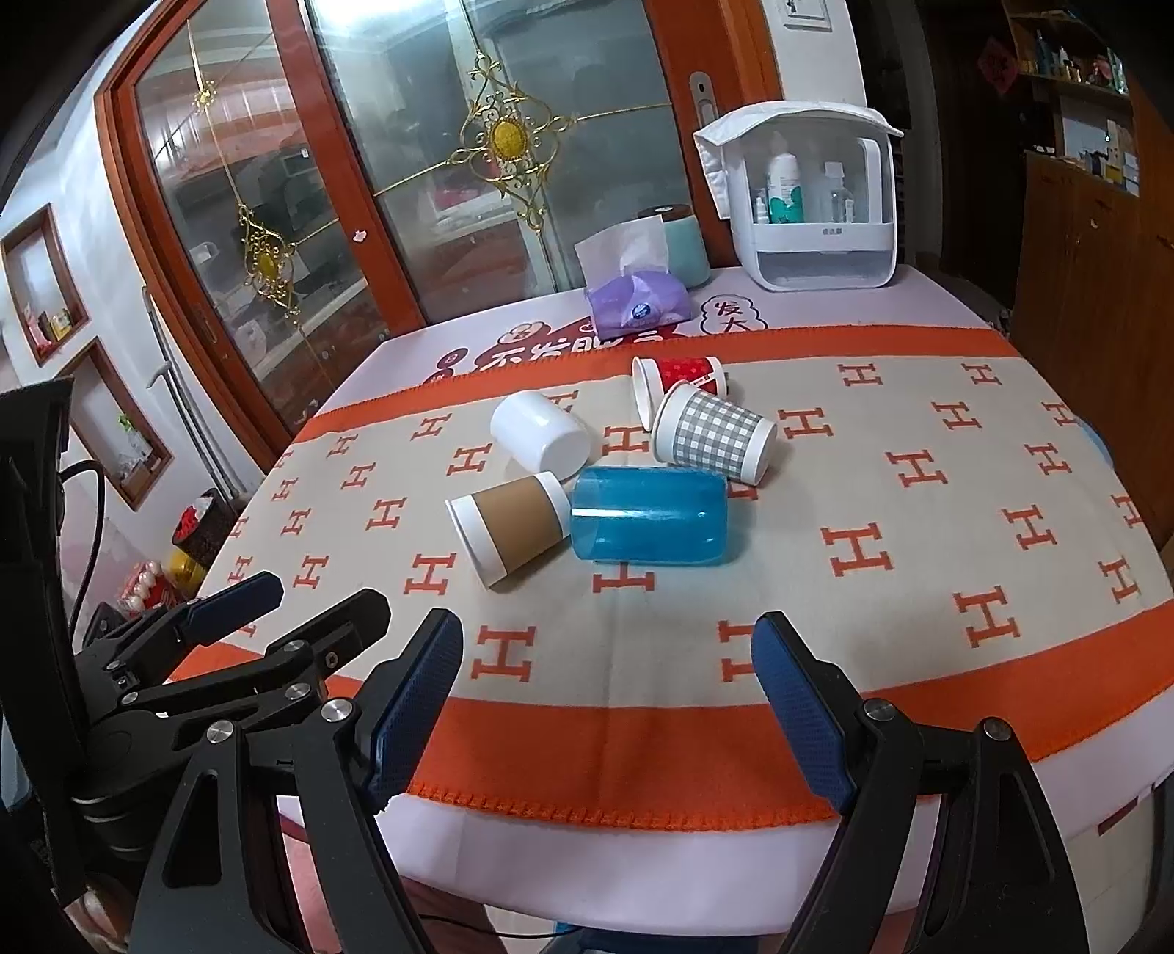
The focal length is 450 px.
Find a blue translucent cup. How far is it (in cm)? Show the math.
Position in the image: (629, 514)
Edges: (572, 515), (727, 517)
Size in the image = sqrt((727 - 572)**2 + (517 - 515)**2) = 155 px
True size ~ 10.5 cm
Depth = focal length * true size / size in the image = 450 * 10.5 / 155 = 30.5 cm
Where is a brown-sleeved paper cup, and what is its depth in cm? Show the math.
Position in the image: (515, 521)
Edges: (497, 485), (533, 558)
Size in the image = sqrt((533 - 497)**2 + (558 - 485)**2) = 81 px
True size ~ 6.1 cm
Depth = focal length * true size / size in the image = 450 * 6.1 / 81 = 33.9 cm
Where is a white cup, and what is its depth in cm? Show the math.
Position in the image: (540, 435)
Edges: (520, 463), (560, 409)
Size in the image = sqrt((560 - 520)**2 + (463 - 409)**2) = 67 px
True size ~ 6.2 cm
Depth = focal length * true size / size in the image = 450 * 6.2 / 67 = 41.6 cm
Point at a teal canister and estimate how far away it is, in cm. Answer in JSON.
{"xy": [687, 249], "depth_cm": 62.8}
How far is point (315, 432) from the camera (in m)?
0.67
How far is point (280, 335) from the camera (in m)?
1.03
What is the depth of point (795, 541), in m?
0.32
